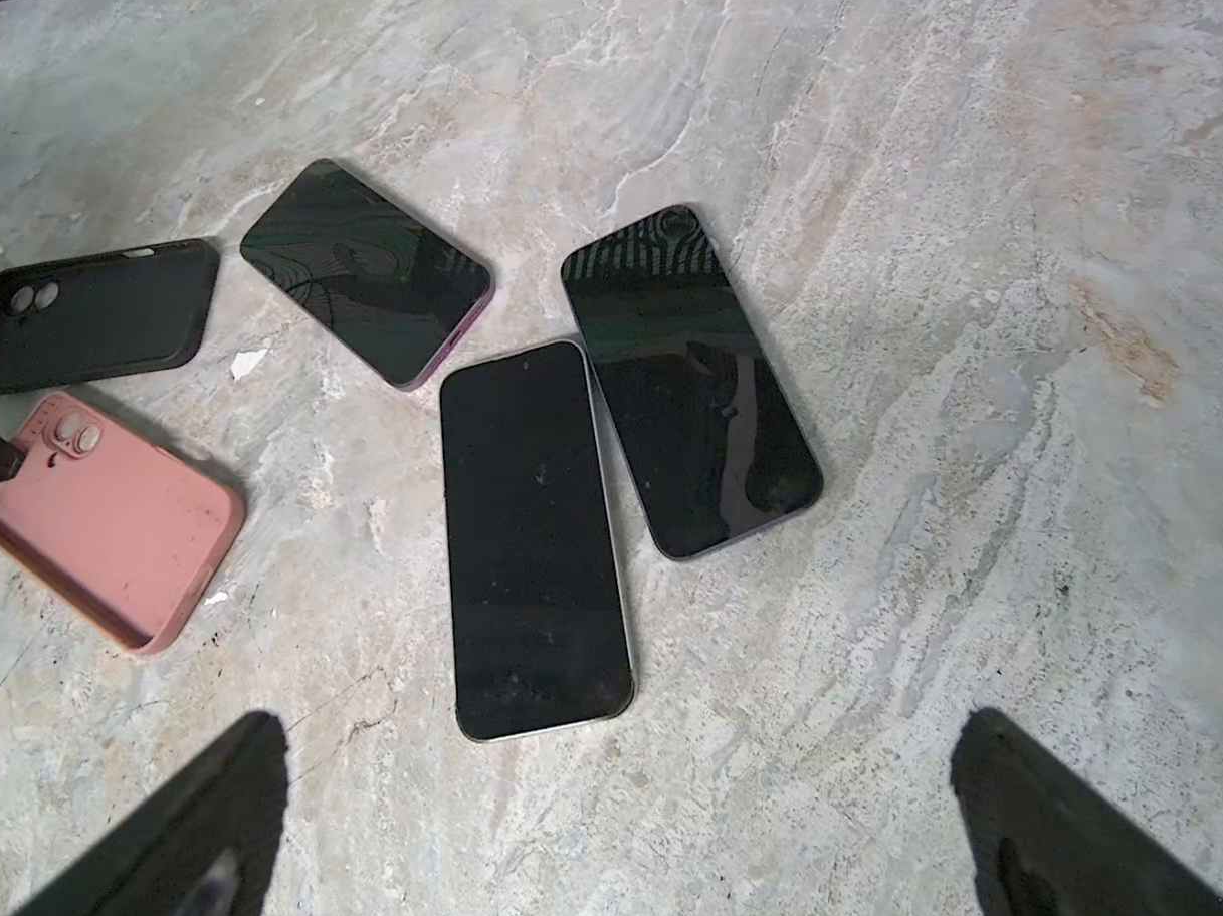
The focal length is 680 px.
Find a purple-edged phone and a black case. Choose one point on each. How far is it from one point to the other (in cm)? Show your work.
Purple-edged phone: pixel (382, 281), depth ≈ 34.8 cm
Black case: pixel (121, 323), depth ≈ 38.3 cm
Difference in the image plane ≈ 16.1 cm
Depth difference = 38.3 - 34.8 = 3.5 cm
Distance = sqrt(difference in the image plane^2 + depth difference^2) = sqrt(16.1^2 + 3.5^2) = 16.5 cm
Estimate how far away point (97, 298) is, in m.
0.395
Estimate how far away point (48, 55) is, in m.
0.514
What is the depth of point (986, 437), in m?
0.264
